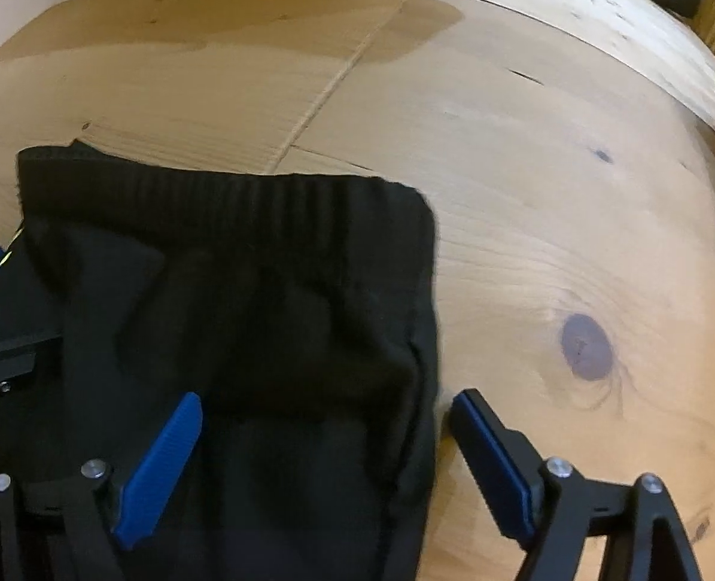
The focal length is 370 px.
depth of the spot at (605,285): 15.0 cm
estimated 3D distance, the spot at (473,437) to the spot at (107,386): 13.1 cm
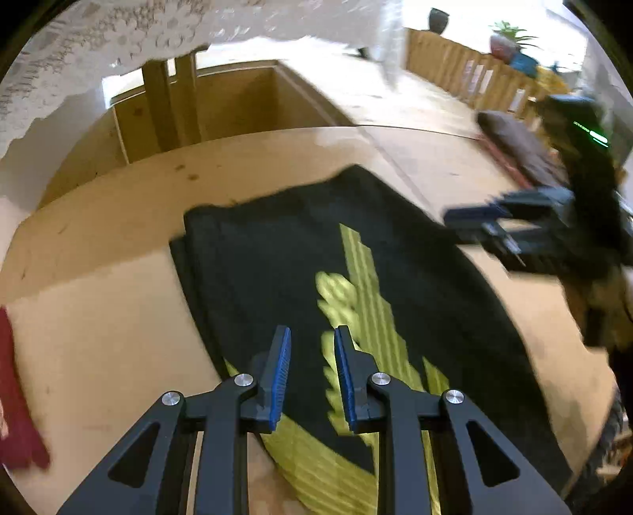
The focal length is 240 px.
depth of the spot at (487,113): 37.1 cm
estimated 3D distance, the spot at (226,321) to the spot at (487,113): 65.7 cm
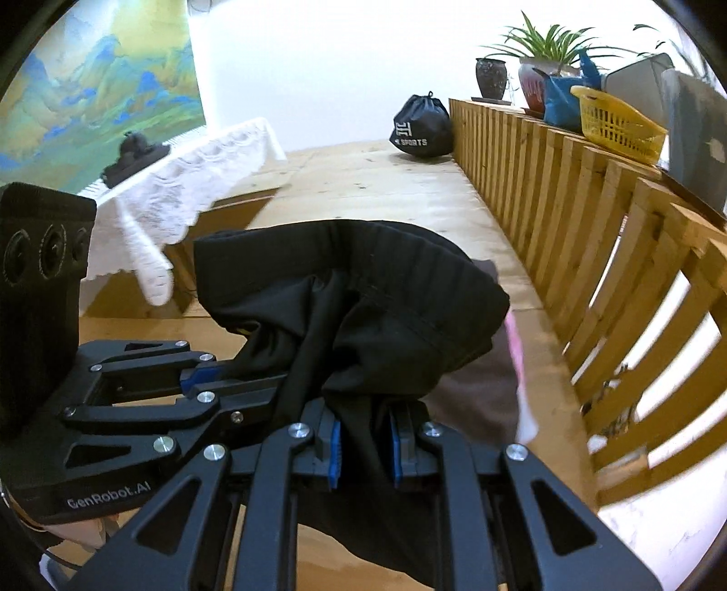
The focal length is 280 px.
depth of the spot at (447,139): 89.8 cm
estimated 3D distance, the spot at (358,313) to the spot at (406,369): 2.6 cm
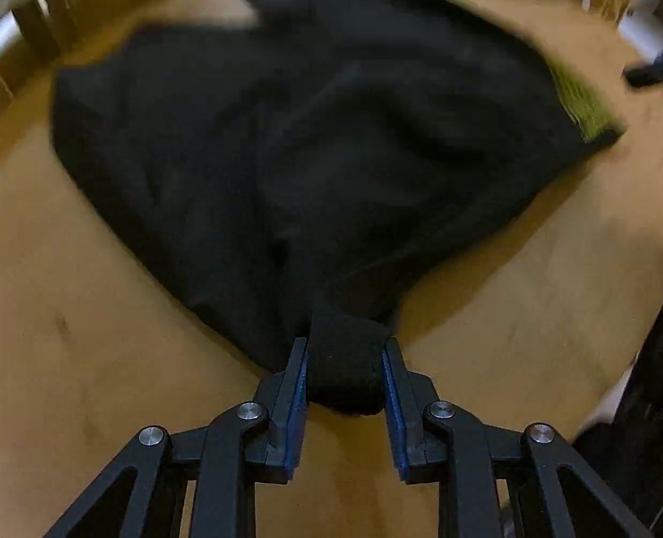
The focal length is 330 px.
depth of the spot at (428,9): 26.1 cm
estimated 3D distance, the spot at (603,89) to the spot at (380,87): 32.9 cm
